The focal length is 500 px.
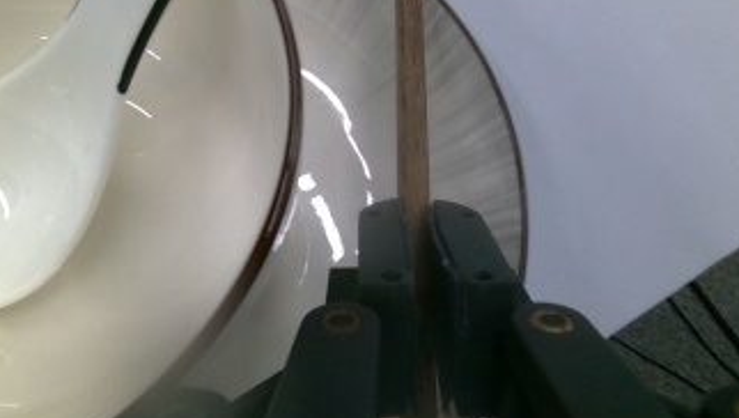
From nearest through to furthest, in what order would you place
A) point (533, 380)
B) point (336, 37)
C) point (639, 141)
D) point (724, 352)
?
point (533, 380), point (336, 37), point (639, 141), point (724, 352)

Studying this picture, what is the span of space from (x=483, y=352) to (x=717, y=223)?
0.125m

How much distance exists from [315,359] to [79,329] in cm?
8.0

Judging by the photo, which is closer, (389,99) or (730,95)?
(389,99)

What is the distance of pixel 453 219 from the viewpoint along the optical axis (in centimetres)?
9.6

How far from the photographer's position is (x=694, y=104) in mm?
167

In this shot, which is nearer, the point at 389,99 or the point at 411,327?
the point at 411,327

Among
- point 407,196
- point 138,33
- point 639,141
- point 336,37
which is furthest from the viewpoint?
point 639,141

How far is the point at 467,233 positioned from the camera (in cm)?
9.0

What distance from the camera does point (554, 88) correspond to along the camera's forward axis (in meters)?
0.164

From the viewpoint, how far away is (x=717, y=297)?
73.1 centimetres

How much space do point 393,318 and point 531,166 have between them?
0.098m

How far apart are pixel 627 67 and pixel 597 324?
87 millimetres

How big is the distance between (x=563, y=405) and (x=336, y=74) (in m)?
0.108

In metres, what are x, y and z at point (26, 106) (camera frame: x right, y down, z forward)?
(-0.071, -0.021, 0.103)

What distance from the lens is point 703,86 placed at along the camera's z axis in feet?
0.555

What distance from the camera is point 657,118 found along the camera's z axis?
165mm

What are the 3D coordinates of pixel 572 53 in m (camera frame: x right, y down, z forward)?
(0.069, -0.052, 0.168)

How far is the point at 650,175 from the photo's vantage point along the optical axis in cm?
15.9

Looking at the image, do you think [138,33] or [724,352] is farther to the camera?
[724,352]

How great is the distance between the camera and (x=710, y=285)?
73.5 centimetres

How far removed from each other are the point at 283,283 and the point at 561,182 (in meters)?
0.091

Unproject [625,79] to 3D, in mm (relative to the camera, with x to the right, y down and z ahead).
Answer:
(86, -44, 167)
